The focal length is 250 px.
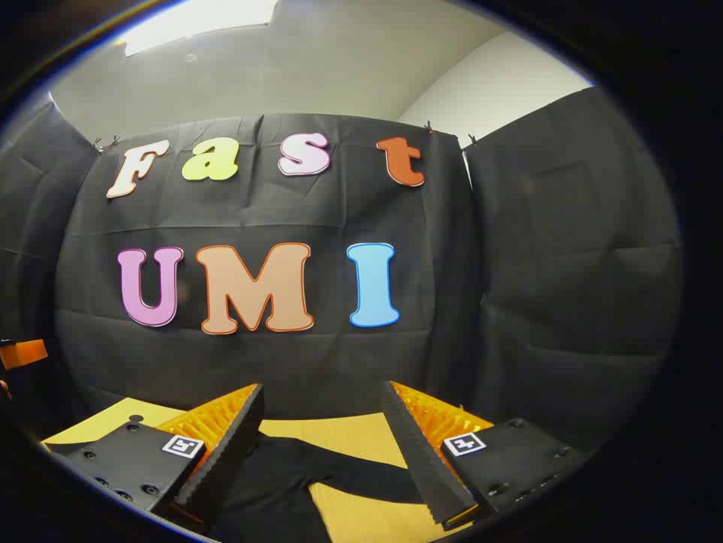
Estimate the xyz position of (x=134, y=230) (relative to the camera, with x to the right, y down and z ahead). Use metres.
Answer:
(-0.790, -0.200, 0.598)

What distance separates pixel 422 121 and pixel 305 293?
1387 millimetres

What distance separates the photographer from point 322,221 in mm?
776

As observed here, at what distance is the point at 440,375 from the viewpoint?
2.651 ft

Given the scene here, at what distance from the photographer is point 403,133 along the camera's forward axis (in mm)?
969

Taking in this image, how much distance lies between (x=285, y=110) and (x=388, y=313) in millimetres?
1296

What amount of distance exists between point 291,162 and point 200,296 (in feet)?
1.991

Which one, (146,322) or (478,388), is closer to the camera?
(146,322)

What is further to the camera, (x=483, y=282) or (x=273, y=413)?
(x=483, y=282)

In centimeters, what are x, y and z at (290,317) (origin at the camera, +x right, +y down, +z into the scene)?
(-20.4, 15.0, 68.6)

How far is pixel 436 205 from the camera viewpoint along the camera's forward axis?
91.3cm

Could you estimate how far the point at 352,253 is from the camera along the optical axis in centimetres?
78.2

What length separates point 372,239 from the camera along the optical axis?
2.689ft

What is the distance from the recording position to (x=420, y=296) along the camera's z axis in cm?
82.1

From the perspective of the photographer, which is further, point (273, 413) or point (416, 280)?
point (416, 280)

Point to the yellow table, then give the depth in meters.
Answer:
(354,438), 0.530 meters

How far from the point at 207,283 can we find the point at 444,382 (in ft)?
2.997

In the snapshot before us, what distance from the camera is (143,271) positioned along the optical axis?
589 millimetres
